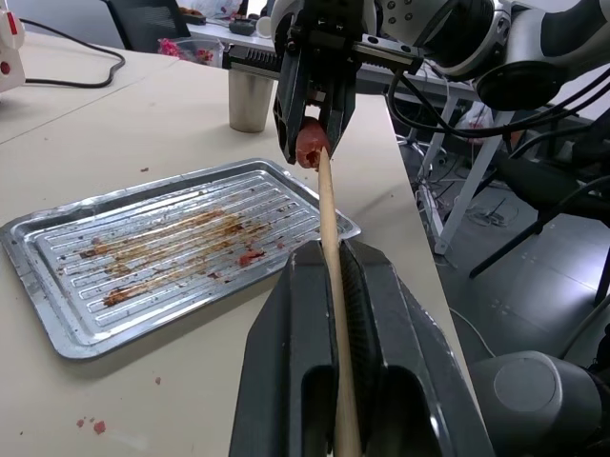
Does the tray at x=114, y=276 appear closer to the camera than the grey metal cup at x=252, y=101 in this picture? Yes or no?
Yes
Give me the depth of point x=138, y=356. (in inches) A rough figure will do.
8 in
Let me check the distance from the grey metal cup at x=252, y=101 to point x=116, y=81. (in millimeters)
283 mm
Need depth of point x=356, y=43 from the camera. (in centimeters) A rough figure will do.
21 cm
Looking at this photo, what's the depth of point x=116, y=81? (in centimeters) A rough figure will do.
59 cm
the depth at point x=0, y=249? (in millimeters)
248 mm
